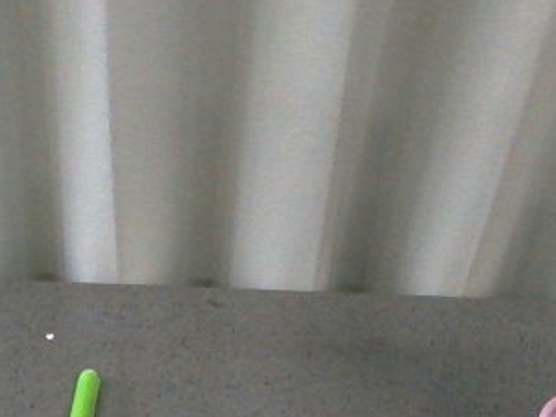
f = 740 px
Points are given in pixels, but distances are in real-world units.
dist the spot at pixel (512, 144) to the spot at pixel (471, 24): 100 mm
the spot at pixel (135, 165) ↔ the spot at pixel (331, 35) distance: 179 mm
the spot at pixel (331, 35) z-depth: 555 mm
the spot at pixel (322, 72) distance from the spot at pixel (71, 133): 201 mm
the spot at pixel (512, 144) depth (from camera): 613 mm
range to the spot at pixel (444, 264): 669 mm
